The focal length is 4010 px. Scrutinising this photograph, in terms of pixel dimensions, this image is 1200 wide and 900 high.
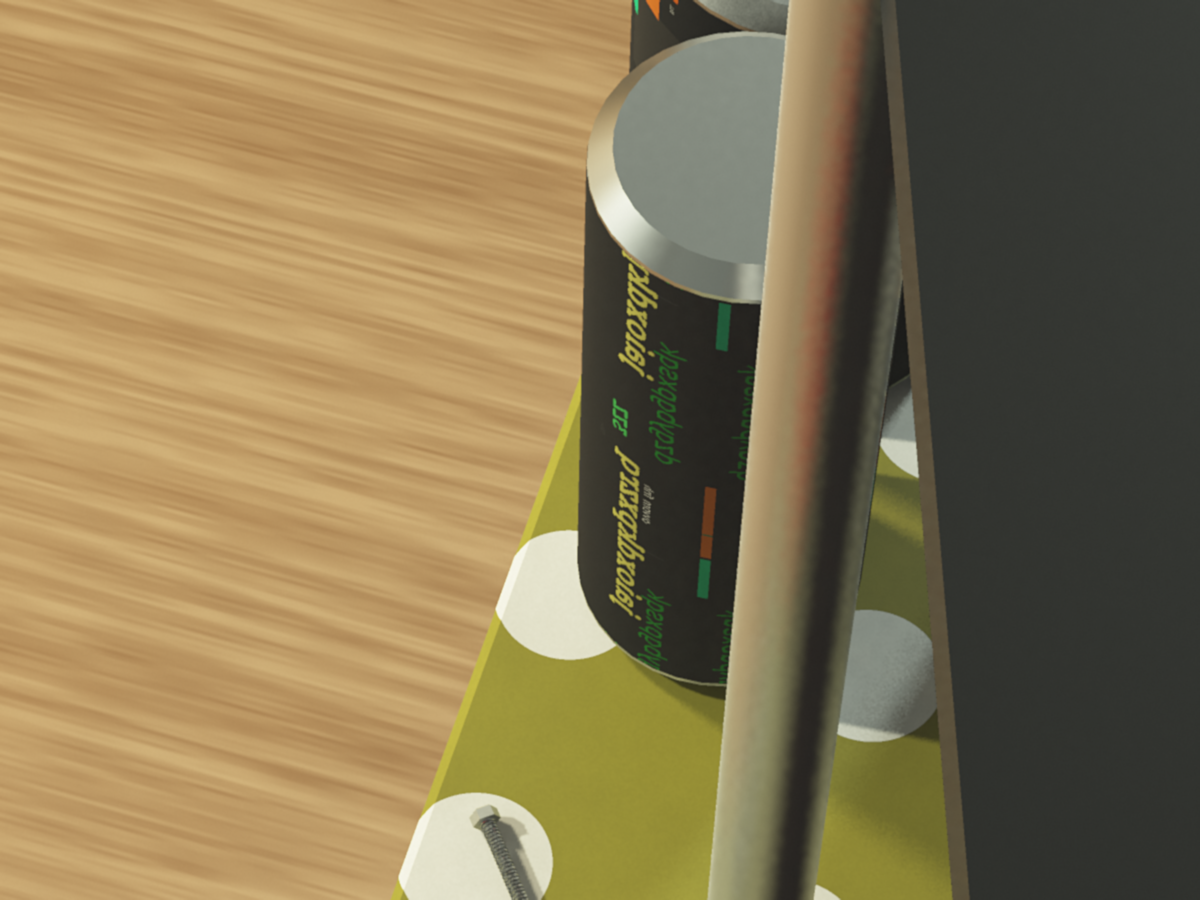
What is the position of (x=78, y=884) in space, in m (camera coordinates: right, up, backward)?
(-0.185, -0.154, -1.418)

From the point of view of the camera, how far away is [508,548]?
149.4cm

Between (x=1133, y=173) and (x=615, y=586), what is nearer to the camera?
(x=1133, y=173)

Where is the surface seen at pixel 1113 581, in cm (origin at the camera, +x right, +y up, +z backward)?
(5.0, -1.3, -39.1)

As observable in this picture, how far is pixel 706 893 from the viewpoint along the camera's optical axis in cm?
71.6

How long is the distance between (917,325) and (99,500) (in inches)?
43.85

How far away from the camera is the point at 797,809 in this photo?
2.029ft

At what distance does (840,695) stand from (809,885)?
62 millimetres

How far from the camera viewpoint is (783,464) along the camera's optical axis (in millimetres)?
534

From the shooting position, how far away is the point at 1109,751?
38.1 centimetres

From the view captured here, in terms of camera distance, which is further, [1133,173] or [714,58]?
[714,58]

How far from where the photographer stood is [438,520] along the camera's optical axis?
150.0cm

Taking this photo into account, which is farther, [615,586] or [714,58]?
[615,586]

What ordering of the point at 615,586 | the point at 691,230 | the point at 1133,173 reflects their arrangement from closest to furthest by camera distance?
the point at 1133,173
the point at 691,230
the point at 615,586

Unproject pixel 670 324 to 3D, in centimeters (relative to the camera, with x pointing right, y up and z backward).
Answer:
(1.1, 2.0, -63.8)

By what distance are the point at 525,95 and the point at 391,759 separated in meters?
0.303

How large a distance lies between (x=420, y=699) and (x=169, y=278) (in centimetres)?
21.1

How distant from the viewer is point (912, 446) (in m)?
0.766

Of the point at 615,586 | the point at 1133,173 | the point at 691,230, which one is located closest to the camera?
the point at 1133,173

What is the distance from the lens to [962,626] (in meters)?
0.388

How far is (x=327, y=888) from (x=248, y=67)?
0.367 m

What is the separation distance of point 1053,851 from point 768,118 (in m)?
0.280

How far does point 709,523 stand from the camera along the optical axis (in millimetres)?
685
